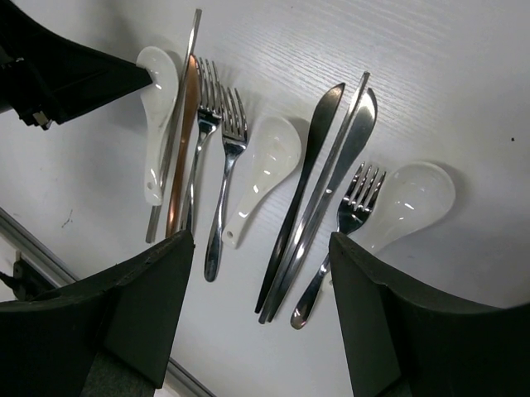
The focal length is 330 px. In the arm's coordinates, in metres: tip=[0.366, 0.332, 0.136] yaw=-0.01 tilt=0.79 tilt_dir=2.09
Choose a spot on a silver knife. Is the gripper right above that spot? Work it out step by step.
Silver knife: pixel (353, 149)
Spot straight below the gripper: (333, 193)
Gap right in the image ≈ 0.013 m
Gap up in the image ≈ 0.033 m
Image right, in the arm's axes = (cos(yaw), sin(yaw)) = (cos(-0.01), sin(-0.01)) = (1.000, -0.010)
Image up, in the arm's axes = (-sin(yaw), cos(yaw)) = (0.010, 1.000)
Move = gap right · image right + gap up · image up = 0.013 · (1.000, -0.010) + 0.033 · (0.010, 1.000) = (0.013, 0.033) m
New position = tip + move = (0.366, 0.332) + (0.013, 0.033) = (0.379, 0.365) m
Distance to move = √(0.013² + 0.033²) = 0.035 m
Lined up (within 0.02 m)? 0.035 ≥ 0.02, so no
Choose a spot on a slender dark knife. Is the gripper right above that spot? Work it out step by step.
Slender dark knife: pixel (310, 165)
Spot straight below the gripper: (333, 193)
Gap right in the image ≈ -0.019 m
Gap up in the image ≈ 0.020 m
Image right, in the arm's axes = (cos(yaw), sin(yaw)) = (cos(-0.01), sin(-0.01)) = (1.000, -0.010)
Image up, in the arm's axes = (-sin(yaw), cos(yaw)) = (0.010, 1.000)
Move = gap right · image right + gap up · image up = -0.019 · (1.000, -0.010) + 0.020 · (0.010, 1.000) = (-0.019, 0.020) m
New position = tip + move = (0.366, 0.332) + (-0.019, 0.020) = (0.347, 0.352) m
Distance to move = √((-0.019)² + 0.020²) = 0.028 m
Lined up (within 0.02 m)? 0.028 ≥ 0.02, so no
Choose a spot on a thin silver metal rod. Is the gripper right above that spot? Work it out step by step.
Thin silver metal rod: pixel (180, 98)
Spot straight below the gripper: (333, 193)
Gap right in the image ≈ -0.143 m
Gap up in the image ≈ 0.074 m
Image right, in the arm's axes = (cos(yaw), sin(yaw)) = (cos(-0.01), sin(-0.01)) = (1.000, -0.010)
Image up, in the arm's axes = (-sin(yaw), cos(yaw)) = (0.010, 1.000)
Move = gap right · image right + gap up · image up = -0.143 · (1.000, -0.010) + 0.074 · (0.010, 1.000) = (-0.142, 0.075) m
New position = tip + move = (0.366, 0.332) + (-0.142, 0.075) = (0.224, 0.407) m
Distance to move = √((-0.142)² + 0.075²) = 0.161 m
Lined up (within 0.02 m)? 0.161 ≥ 0.02, so no
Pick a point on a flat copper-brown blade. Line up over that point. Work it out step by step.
Flat copper-brown blade: pixel (183, 141)
Spot straight below the gripper: (333, 193)
Gap right in the image ≈ -0.143 m
Gap up in the image ≈ 0.036 m
Image right, in the arm's axes = (cos(yaw), sin(yaw)) = (cos(-0.01), sin(-0.01)) = (1.000, -0.010)
Image up, in the arm's axes = (-sin(yaw), cos(yaw)) = (0.010, 1.000)
Move = gap right · image right + gap up · image up = -0.143 · (1.000, -0.010) + 0.036 · (0.010, 1.000) = (-0.143, 0.037) m
New position = tip + move = (0.366, 0.332) + (-0.143, 0.037) = (0.223, 0.369) m
Distance to move = √((-0.143)² + 0.037²) = 0.148 m
Lined up to begin with (within 0.02 m)? 0.148 ≥ 0.02, so no
